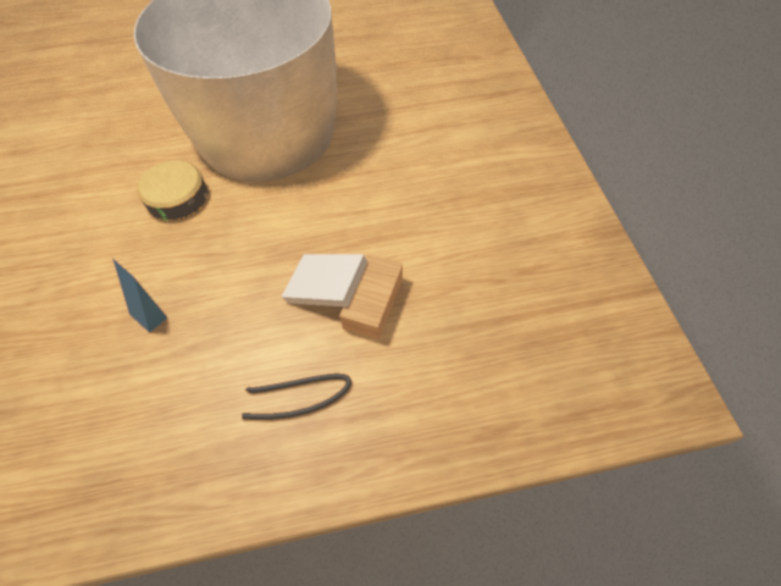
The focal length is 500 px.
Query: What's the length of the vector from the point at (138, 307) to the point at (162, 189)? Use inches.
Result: 7
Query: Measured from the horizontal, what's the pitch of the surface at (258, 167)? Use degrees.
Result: 79
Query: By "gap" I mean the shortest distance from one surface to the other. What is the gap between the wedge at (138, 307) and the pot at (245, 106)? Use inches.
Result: 8
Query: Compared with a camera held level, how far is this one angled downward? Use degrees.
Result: 58
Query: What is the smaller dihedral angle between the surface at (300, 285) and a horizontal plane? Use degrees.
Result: 23
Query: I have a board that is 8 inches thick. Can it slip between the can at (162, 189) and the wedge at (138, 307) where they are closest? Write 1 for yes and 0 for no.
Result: 0
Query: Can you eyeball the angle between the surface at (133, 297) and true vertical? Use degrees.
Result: 18
